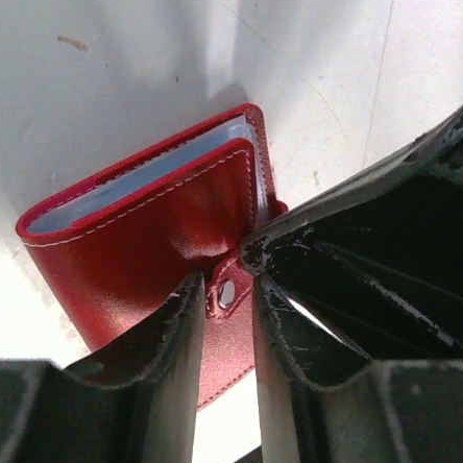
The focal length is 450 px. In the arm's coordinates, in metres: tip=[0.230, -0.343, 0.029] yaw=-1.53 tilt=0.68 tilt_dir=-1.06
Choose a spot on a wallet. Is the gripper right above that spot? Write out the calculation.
Wallet: pixel (150, 221)
Going straight down, the gripper lands at: (190, 252)
Offset right in the picture: about -0.020 m
Offset up in the picture: about 0.028 m
Picture right, in the arm's axes = (cos(yaw), sin(yaw)) = (cos(-1.53), sin(-1.53)) = (0.041, -0.999)
Picture up, in the arm's axes = (-sin(yaw), cos(yaw)) = (0.999, 0.041)
Move = offset right * picture right + offset up * picture up = -0.020 * (0.041, -0.999) + 0.028 * (0.999, 0.041) = (0.027, 0.021) m
New position = tip + move = (0.230, -0.343) + (0.027, 0.021) = (0.257, -0.322) m
Distance to move = sqrt(0.027^2 + 0.021^2) = 0.034 m
Lined up (within 0.02 m)? 0.034 >= 0.02, so no
